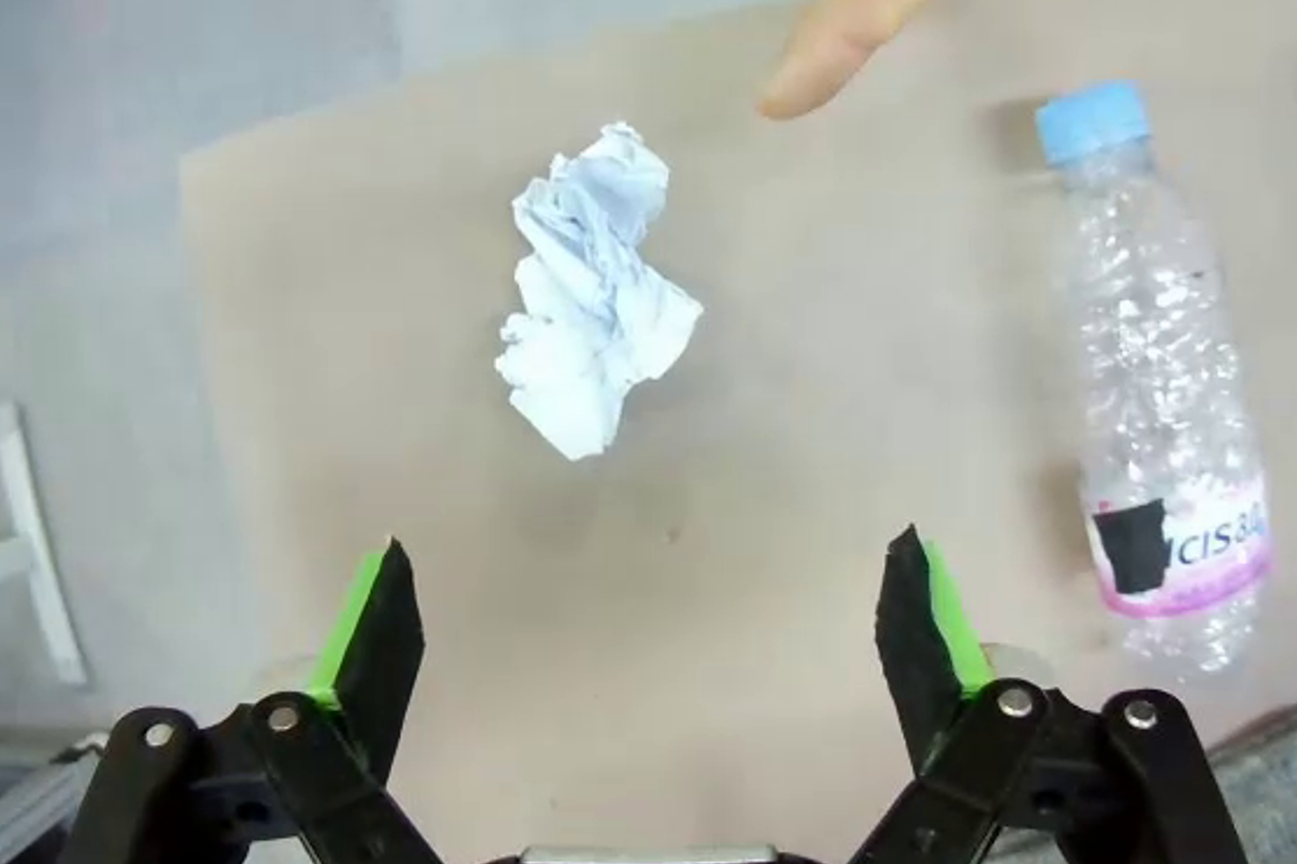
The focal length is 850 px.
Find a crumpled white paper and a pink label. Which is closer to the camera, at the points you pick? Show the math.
Crumpled white paper: pixel (594, 289), depth ≈ 21.2 cm
Pink label: pixel (1212, 557), depth ≈ 17.5 cm
Depths: 17.5 < 21.2
Answer: pink label
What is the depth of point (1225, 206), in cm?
22.1
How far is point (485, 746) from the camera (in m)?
0.241
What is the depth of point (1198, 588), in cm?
17.6
